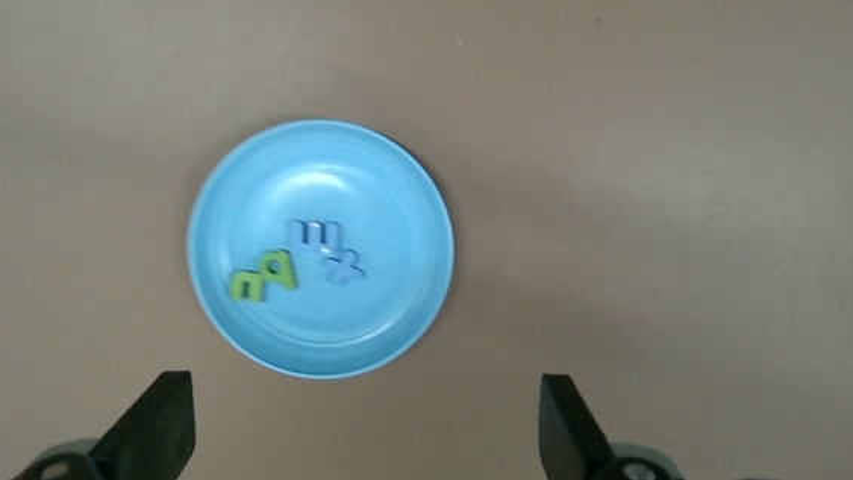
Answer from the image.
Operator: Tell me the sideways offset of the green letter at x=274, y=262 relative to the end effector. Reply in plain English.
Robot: Relative to the jaws, the side-to-side position of the green letter at x=274, y=262 is 92 mm left.
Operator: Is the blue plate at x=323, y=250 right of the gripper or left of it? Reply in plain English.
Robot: The lateral correction needed for the blue plate is to the left.
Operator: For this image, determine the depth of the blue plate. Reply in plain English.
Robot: The blue plate lies at roughly 461 mm from the camera.
